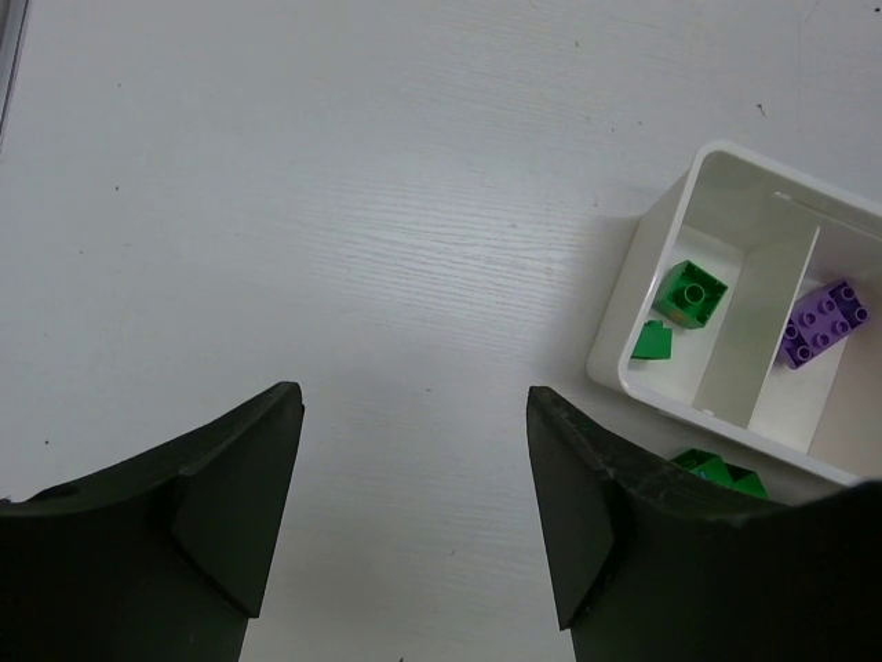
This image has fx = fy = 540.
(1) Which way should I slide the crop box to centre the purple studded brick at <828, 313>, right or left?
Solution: right
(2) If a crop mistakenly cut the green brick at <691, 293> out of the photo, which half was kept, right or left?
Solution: left
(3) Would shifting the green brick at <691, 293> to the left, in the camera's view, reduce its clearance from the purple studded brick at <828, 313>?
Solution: no
